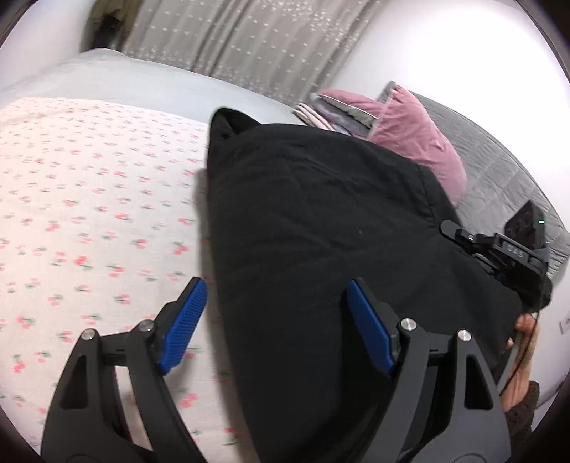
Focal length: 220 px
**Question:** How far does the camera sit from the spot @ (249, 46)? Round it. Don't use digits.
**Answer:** One hundred fifty centimetres.

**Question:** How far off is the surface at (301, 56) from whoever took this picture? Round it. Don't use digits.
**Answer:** One hundred sixty-six centimetres.

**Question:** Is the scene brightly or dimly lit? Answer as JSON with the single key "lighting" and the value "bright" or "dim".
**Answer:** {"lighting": "bright"}

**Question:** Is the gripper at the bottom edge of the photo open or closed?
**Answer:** It is open.

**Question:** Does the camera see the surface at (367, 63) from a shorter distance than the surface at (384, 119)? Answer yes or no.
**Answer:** No.

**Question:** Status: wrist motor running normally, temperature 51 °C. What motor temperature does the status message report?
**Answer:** 51 °C

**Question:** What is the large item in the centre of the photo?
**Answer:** It is a piece of black fabric.

